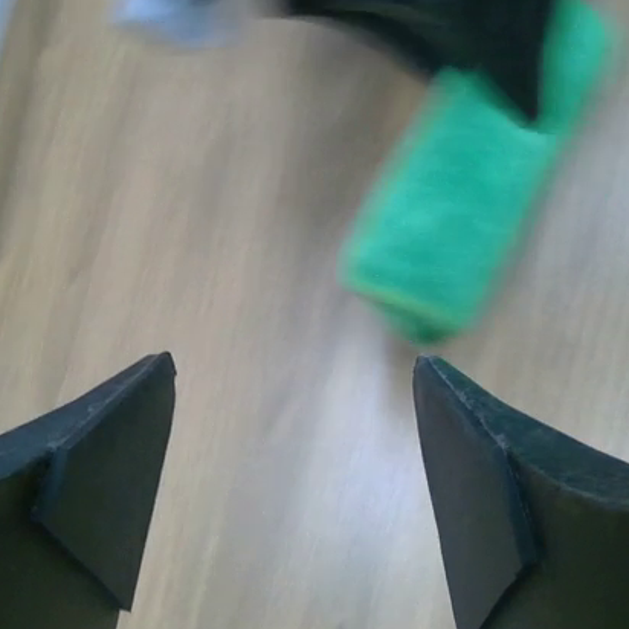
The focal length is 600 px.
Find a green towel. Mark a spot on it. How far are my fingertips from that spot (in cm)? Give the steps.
Where the fingertips would meet: pixel (292, 365), depth ~ 14.9 cm
Green towel: pixel (435, 234), depth ~ 28.6 cm
Forward = object depth - fingertip depth = 28.6 - 14.9 = 13.7 cm
Right of the fingertips ~ 6.3 cm
Down from the fingertips ~ -4.8 cm
Total distance = sqrt(forward**2 + right**2 + down**2) = sqrt(13.7**2 + 6.3**2 + (-4.8)**2) = 15.8 cm
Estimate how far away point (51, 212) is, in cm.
38.3
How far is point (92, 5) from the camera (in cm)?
38.4
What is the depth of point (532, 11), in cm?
24.7
